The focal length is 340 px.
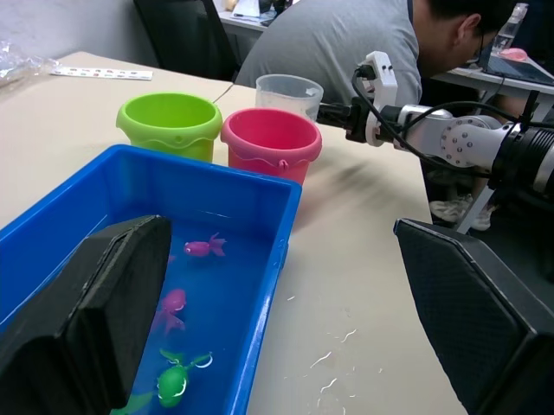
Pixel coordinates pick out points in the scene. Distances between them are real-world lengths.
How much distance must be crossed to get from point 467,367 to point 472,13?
88.9 cm

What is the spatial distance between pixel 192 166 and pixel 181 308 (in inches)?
5.08

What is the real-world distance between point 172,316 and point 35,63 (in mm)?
623

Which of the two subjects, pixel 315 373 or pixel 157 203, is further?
pixel 157 203

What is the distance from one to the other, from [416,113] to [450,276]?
36.6 cm

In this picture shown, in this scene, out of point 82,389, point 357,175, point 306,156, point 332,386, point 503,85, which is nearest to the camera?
point 82,389

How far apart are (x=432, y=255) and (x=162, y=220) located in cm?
6.8

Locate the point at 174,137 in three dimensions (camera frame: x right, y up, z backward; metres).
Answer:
(-0.100, 0.069, -0.336)

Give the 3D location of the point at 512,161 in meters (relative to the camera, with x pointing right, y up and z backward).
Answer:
(0.230, 0.045, -0.325)

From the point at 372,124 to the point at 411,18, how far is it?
0.504 meters

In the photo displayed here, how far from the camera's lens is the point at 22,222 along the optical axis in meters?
0.232

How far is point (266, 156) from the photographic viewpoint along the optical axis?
0.333 m

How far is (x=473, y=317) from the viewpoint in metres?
0.065

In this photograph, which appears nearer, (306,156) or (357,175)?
(306,156)

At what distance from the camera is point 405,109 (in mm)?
403

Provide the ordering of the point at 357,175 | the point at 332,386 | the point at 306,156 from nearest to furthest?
1. the point at 332,386
2. the point at 306,156
3. the point at 357,175

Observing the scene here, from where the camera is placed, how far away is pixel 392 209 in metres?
0.431

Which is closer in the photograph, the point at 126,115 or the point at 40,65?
the point at 126,115

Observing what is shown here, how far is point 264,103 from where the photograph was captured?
1.476 feet

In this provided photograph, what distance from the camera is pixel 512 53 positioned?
1.118 m

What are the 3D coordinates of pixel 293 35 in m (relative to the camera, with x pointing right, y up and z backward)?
(0.039, 0.364, -0.717)

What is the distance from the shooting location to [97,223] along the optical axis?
1.032 ft

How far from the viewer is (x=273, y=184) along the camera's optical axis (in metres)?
0.309
